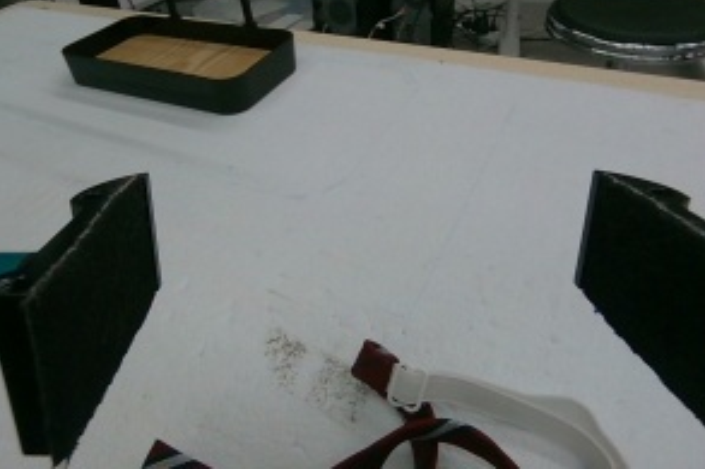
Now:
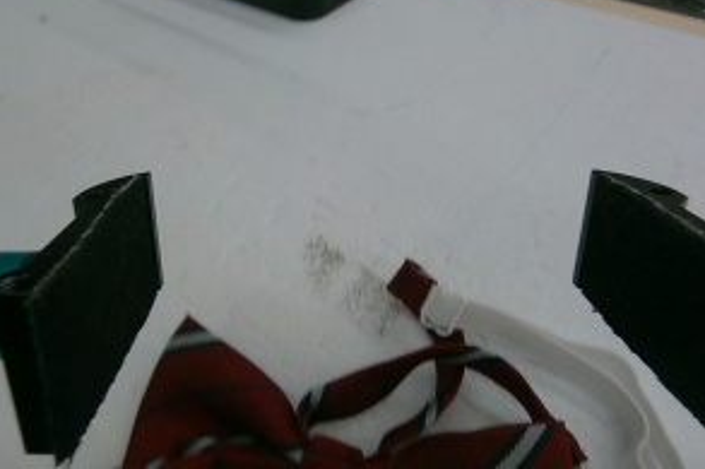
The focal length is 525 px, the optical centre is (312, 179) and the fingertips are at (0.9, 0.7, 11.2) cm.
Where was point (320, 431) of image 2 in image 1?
out of view
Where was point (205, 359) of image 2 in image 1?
out of view
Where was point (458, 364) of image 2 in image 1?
[431, 439]
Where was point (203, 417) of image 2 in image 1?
out of view
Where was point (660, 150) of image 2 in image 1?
[576, 193]
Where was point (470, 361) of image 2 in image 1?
[442, 435]
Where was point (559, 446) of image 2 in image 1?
out of view
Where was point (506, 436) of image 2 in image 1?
out of view
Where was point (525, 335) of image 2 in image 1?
[489, 396]
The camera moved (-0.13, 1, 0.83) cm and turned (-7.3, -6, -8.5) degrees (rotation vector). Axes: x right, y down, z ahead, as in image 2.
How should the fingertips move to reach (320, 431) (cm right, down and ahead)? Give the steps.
In image 1: out of view, so can't triangulate
Depth ≈ 16.7 cm
Right of the camera = (x - centre x) * depth / focal length = (320 - 312) * 16.7 / 525 = 0.3 cm
Down from the camera = (y - centre y) * depth / focal length = (431 - 179) * 16.7 / 525 = 8.0 cm
From the fingertips = (right, down, depth) - fingertips = (0.3, 8.0, 16.7) - (0.9, 0.7, 11.2) = (-0.6, 7.3, 5.5) cm
Is that point where the fingertips would close? no
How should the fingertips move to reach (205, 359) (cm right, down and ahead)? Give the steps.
In image 1: out of view, so can't triangulate
Depth ≈ 17.7 cm
Right of the camera = (x - centre x) * depth / focal length = (205 - 312) * 17.7 / 525 = -3.6 cm
Down from the camera = (y - centre y) * depth / focal length = (359 - 179) * 17.7 / 525 = 6.1 cm
From the fingertips = (right, down, depth) - fingertips = (-3.6, 6.1, 17.7) - (0.9, 0.7, 11.2) = (-4.5, 5.4, 6.5) cm
Is that point where the fingertips would close? no
